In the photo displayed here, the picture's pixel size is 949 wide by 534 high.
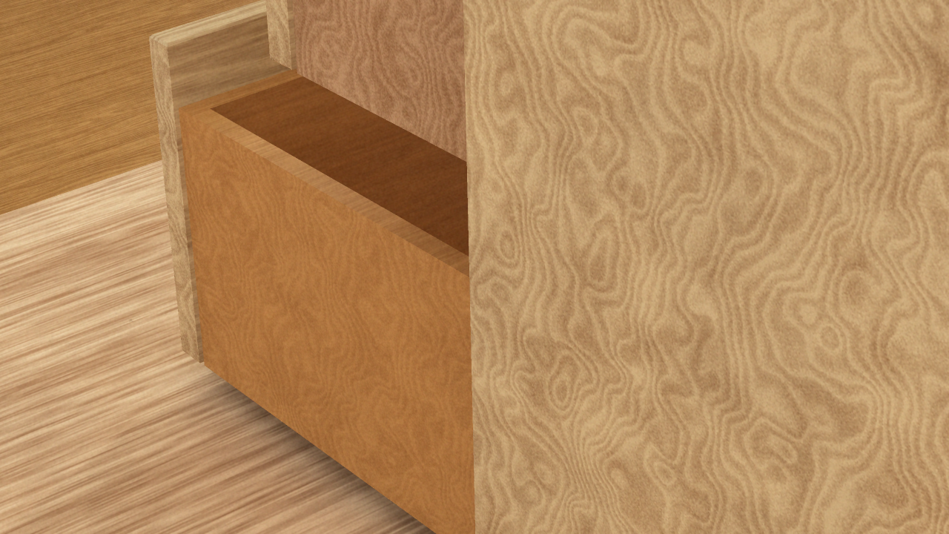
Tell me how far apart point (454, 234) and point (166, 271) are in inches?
5.06

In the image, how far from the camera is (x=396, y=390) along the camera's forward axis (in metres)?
0.665

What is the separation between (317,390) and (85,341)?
0.144 meters

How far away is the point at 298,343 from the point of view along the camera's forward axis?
70.6 centimetres

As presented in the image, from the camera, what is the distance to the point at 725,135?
1.542ft

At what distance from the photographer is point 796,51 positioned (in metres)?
0.443

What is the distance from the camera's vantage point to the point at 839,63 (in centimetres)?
43.4

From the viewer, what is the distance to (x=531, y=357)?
1.844 feet

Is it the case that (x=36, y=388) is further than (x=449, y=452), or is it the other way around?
(x=36, y=388)

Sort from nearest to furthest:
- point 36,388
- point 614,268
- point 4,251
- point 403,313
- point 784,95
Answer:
point 784,95, point 614,268, point 403,313, point 36,388, point 4,251

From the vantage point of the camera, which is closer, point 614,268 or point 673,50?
point 673,50

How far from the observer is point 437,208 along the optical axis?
2.655ft

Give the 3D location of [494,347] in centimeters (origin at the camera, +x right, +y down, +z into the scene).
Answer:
(0.6, 2.3, 57.5)

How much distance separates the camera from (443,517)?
0.669 meters

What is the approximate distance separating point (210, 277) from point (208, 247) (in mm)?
13

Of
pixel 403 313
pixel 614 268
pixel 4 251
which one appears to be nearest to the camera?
pixel 614 268

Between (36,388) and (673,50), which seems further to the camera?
(36,388)

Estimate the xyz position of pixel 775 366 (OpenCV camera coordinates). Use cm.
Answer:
(7.2, 2.4, 48.4)

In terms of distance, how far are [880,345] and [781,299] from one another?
30mm

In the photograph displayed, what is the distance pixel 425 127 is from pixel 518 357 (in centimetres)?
7.9

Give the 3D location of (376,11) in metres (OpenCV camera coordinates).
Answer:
(-0.029, -0.076, 0.600)

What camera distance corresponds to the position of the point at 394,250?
63.7 cm

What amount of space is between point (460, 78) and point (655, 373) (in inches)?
4.39
